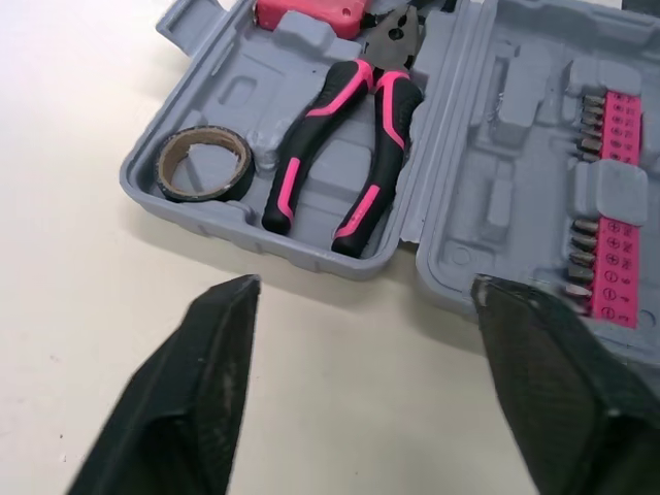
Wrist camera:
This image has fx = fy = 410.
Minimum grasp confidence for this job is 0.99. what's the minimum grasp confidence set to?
The minimum grasp confidence is set to 0.99.
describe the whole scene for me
An open grey plastic tool case sits on a pale surface, with black-and-pink pliers and a roll of dark tape in its left half. The right half holds a pink strip of small metal driver bits. Two dark gripper fingers reach in from the bottom of the view.
distance camera the tape roll at x=203, y=165
Answer in centimetres. Answer in a sentence.
It's 18.0 cm away.
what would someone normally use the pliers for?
Pliers are normally used for gripping, bending or cutting things like wire.
